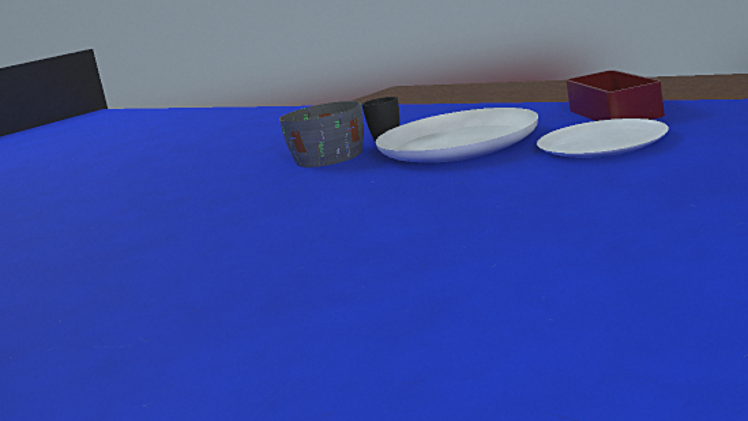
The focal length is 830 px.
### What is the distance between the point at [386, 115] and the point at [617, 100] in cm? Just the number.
29

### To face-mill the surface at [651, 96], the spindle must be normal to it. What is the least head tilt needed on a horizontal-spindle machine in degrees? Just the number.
0

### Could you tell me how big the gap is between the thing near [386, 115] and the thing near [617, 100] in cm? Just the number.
22

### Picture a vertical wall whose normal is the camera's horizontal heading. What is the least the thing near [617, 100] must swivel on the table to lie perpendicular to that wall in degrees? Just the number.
6

